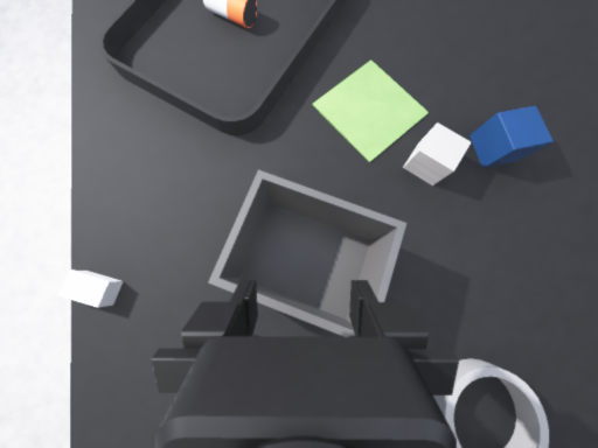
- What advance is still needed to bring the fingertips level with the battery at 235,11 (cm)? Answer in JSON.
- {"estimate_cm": 24.0}
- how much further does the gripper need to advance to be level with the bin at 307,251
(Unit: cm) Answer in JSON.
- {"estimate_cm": 12.5}
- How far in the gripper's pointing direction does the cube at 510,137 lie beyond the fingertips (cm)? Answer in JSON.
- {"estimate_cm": 14.8}
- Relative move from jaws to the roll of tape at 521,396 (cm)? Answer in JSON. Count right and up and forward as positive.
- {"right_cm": 20.4, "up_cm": -13.7, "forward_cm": 5.7}
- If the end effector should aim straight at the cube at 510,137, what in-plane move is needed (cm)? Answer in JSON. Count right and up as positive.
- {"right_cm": 21.5, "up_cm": 9.8}
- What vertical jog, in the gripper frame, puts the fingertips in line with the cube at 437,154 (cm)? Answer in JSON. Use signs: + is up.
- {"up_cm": 8.0}
